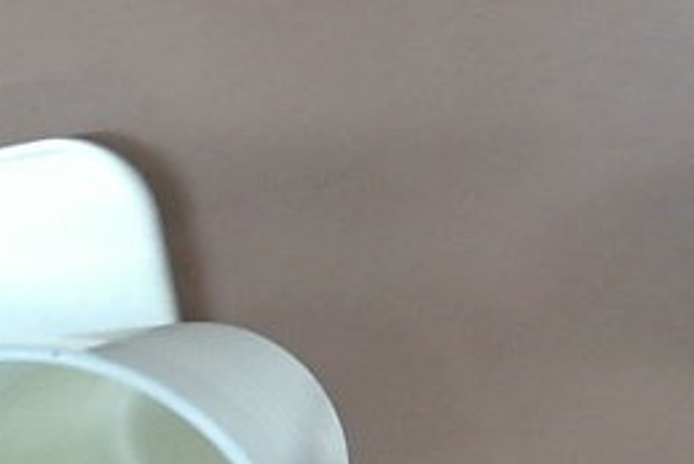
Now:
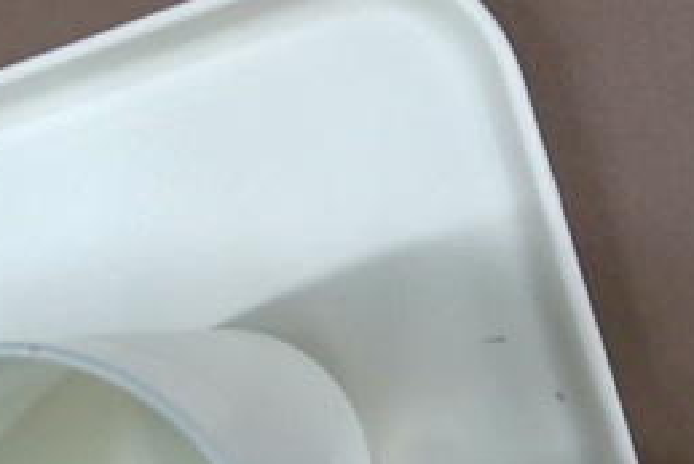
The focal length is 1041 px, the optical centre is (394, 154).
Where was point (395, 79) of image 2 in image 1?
[84, 211]
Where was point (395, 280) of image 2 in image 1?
[76, 319]
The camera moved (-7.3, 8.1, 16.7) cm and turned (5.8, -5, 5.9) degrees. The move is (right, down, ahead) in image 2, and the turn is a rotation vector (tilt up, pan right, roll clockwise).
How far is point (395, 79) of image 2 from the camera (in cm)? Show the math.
Same point in image 1: (84, 211)
Lens distortion: small
Without the rotation = (84, 211) rotated by (-5.8, 5, -5.9) degrees = (190, 342)
Disparity in y = 342 - 79 = 263 px
Pixels from centre = 342 - 154 = 188 px
Depth = (focal length · move down - pixels from centre · move ahead) / disparity = (1041 · 8.1 - 188 · 16.7) / 263 = (8432.1 - 3139.6) / 263 = 5292.5 / 263 = 20.1 cm
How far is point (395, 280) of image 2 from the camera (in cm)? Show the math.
Same point in image 1: (76, 319)
Lens distortion: small
Without the rotation = (76, 319) rotated by (-5.8, 5, -5.9) degrees = (191, 452)
Disparity in x = 191 - 395 = -204 px
Pixels from centre = 191 - 394 = -203 px
Depth = (focal length · move right - pixels from centre · move ahead) / disparity = (1041 · (-7.3) - (-203) · 16.7) / (-204) = (-7599.3 - (-3390.1)) / (-204) = -4209.2 / (-204) = 20.6 cm
